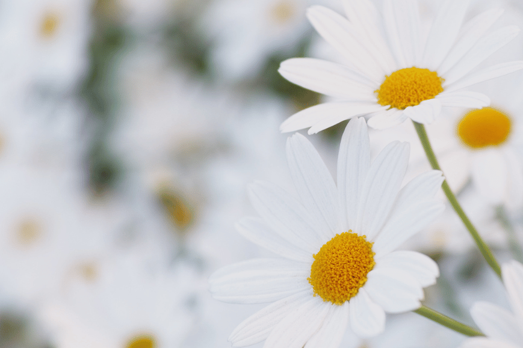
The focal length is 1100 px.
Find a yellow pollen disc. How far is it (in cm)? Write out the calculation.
Position in the image: (341, 267)
Opposite edges: (321, 298), (363, 236)
Span in the image = √((363 - 321)² + (298 - 236)²) = 75 px
Actual span ≈ 1.4 cm
Depth = focal length × actual span / span in the image = 1100 × 1.4 / 75 = 20.5 cm
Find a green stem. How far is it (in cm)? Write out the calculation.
Position in the image: (455, 201)
Opposite edges: (413, 122), (500, 277)
Span in the image = √((500 - 413)² + (277 - 122)²) = 178 px
Actual span ≈ 3.4 cm
Depth = focal length × actual span / span in the image = 1100 × 3.4 / 178 = 21.0 cm
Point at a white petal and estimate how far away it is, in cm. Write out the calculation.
Position in the image: (352, 170)
Opposite edges: (348, 229), (357, 119)
Span in the image = √((357 - 348)² + (229 - 119)²) = 110 px
Actual span ≈ 2.1 cm
Depth = focal length × actual span / span in the image = 1100 × 2.1 / 110 = 21.0 cm
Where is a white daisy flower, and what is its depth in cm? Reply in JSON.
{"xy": [334, 253], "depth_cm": 20.6}
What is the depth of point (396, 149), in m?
0.203
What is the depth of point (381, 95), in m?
0.219
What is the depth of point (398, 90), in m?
0.215
